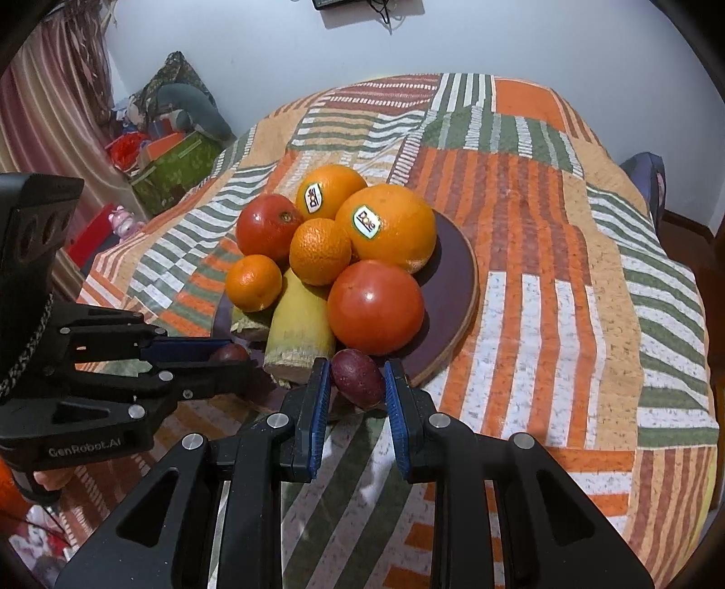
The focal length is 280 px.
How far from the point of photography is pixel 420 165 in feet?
0.91

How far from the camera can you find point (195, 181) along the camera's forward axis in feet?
4.05

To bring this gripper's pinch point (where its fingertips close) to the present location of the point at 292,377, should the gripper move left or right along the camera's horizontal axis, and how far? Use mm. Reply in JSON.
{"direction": "left", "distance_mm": 34}

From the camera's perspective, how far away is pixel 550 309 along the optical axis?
0.456 ft

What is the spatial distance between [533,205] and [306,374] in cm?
24.0

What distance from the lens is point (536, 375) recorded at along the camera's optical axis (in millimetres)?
121

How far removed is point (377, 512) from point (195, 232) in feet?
1.30

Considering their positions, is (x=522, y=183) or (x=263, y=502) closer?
(x=263, y=502)

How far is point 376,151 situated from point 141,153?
4.722ft

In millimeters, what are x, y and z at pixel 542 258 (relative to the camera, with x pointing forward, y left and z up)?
(162, -131, 29)

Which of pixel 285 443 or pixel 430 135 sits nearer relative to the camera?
pixel 285 443

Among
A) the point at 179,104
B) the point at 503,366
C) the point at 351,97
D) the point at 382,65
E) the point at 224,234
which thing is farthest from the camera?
the point at 179,104

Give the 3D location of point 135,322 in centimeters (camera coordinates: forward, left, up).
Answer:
(13.5, 13.6, -1.4)

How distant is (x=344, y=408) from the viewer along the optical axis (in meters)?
0.13

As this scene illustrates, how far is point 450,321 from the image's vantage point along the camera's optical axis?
14.3 cm

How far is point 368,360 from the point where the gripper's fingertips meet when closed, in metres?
0.02

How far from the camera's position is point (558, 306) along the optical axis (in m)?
0.14

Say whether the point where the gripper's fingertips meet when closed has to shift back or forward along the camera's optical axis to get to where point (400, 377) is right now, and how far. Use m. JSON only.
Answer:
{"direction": "back", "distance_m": 0.027}

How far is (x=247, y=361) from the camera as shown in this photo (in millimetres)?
139

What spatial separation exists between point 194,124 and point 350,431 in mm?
1671

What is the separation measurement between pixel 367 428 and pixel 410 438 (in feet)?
0.20

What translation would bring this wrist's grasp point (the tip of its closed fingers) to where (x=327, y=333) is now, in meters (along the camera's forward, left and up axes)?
(0.018, 0.015, 0.019)

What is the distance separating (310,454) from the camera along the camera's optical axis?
0.07 meters

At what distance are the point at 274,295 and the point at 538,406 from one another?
15.6 cm

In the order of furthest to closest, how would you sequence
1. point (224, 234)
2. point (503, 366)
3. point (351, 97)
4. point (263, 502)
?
1. point (351, 97)
2. point (224, 234)
3. point (503, 366)
4. point (263, 502)

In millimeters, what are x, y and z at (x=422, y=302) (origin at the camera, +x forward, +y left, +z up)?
(138, -34, -1)

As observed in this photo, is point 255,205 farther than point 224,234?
No
